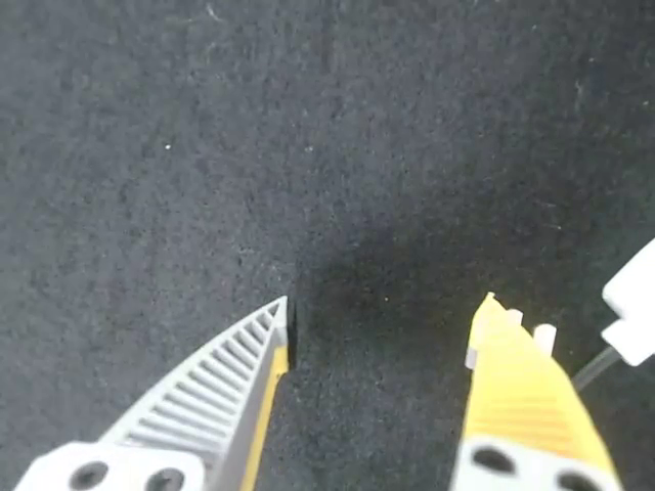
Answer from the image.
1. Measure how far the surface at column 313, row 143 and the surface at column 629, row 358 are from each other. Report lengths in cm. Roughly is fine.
10 centimetres
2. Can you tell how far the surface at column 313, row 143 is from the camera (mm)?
129 millimetres
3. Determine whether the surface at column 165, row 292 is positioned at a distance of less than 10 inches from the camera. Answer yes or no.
Yes
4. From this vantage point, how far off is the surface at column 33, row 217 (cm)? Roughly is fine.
14 centimetres
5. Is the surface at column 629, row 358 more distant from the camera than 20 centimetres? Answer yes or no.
No
